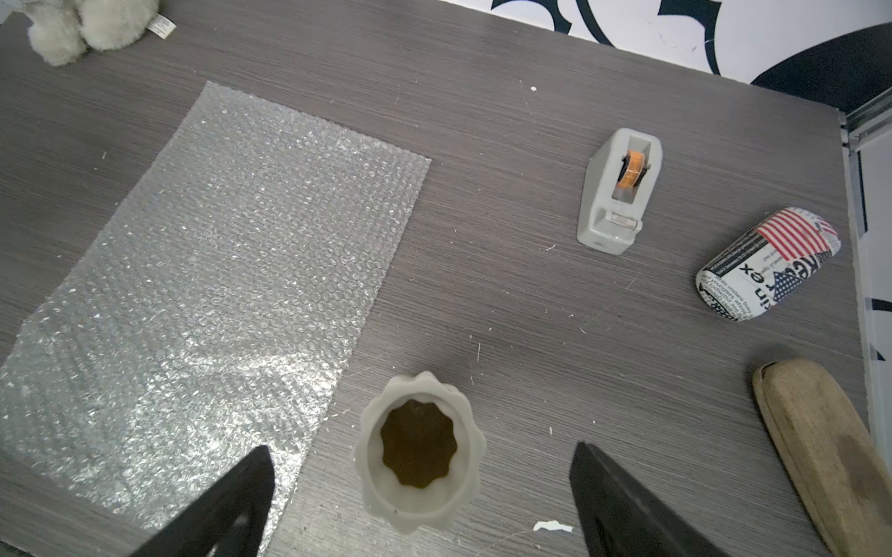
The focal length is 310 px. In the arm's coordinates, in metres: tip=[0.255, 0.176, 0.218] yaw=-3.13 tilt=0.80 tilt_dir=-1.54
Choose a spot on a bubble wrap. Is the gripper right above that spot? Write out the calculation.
Bubble wrap: pixel (178, 360)
Going straight down, the gripper lands at: (437, 419)
Error right in the image ~ -0.249 m
Error up in the image ~ 0.046 m
Image right, in the arm's axes = (cos(yaw), sin(yaw)) = (cos(-3.13), sin(-3.13)) = (-1.000, -0.012)
Image up, in the arm's axes = (-sin(yaw), cos(yaw)) = (0.012, -1.000)
Move = error right * image right + error up * image up = -0.249 * (-1.000, -0.012) + 0.046 * (0.012, -1.000) = (0.250, -0.043) m
Target = tip + move = (0.255, 0.176) + (0.250, -0.043) = (0.505, 0.133) m
Distance to move = sqrt(0.250**2 + (-0.043)**2) = 0.254 m
Lined up (within 0.02 m)? 0.254 >= 0.02, so no
